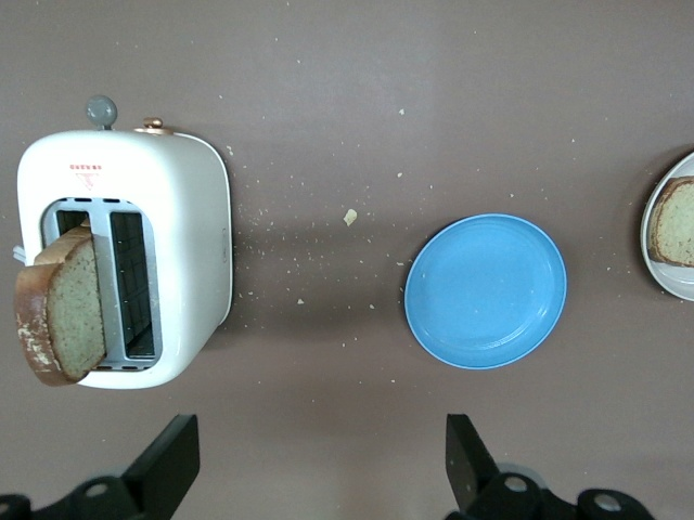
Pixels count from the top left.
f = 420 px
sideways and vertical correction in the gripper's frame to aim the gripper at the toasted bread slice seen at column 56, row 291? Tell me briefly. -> It's 7.7 inches to the left and 1.3 inches up.
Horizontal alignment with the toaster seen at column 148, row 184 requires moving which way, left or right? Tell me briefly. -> The toaster seen at column 148, row 184? left.
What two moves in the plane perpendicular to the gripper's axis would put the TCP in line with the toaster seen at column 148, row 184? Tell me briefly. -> Move 5.8 inches to the left and 4.3 inches up.
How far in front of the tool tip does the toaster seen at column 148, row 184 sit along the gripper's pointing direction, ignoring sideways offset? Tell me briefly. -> Estimated 6.7 inches.
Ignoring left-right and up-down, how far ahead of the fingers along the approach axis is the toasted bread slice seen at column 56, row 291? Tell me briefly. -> It's 5.1 inches.
